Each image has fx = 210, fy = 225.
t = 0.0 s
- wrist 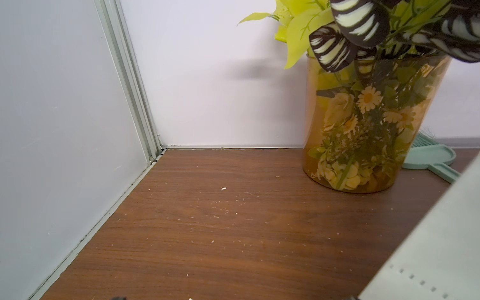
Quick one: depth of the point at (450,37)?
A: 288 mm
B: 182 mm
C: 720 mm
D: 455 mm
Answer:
B
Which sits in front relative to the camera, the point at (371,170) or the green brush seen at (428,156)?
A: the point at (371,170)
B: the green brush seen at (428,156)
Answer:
A
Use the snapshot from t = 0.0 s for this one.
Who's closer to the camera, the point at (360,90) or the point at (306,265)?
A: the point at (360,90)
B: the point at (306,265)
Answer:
B
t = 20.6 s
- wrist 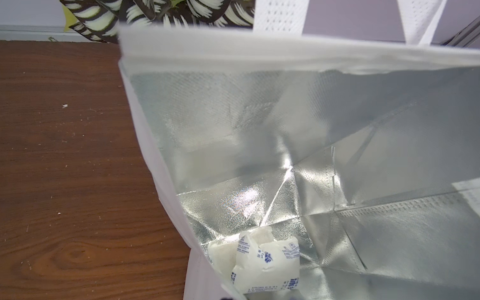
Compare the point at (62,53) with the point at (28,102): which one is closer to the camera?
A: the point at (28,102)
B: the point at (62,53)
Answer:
A
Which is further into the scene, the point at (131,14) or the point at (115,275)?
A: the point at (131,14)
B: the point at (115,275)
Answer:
B
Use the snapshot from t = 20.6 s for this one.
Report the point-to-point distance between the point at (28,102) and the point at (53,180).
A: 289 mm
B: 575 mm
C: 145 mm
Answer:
C
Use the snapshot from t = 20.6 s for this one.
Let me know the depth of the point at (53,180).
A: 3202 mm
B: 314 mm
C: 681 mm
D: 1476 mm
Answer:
B
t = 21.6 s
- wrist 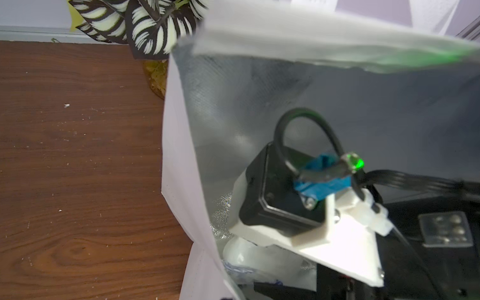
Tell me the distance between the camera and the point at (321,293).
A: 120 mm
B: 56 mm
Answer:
A
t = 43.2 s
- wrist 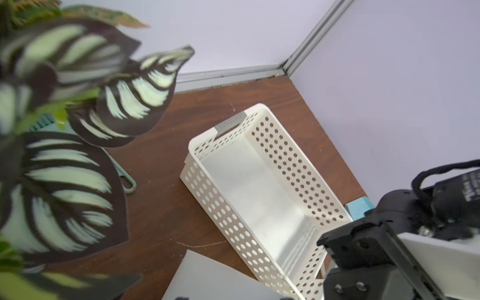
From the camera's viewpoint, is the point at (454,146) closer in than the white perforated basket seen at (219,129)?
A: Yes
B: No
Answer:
B
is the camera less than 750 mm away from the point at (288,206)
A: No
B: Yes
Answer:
B
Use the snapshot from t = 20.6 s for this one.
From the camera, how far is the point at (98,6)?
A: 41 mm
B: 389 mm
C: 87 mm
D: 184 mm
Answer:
D
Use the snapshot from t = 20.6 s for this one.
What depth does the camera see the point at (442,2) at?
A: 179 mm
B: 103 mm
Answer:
B
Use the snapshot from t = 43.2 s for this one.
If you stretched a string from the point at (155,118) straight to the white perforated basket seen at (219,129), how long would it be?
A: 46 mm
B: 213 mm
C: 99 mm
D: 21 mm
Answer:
B
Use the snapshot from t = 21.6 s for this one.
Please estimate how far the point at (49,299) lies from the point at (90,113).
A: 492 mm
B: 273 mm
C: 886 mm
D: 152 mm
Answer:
B
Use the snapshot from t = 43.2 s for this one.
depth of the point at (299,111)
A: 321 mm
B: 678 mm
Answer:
B
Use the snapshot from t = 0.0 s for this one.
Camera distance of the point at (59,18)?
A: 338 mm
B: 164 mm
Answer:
A
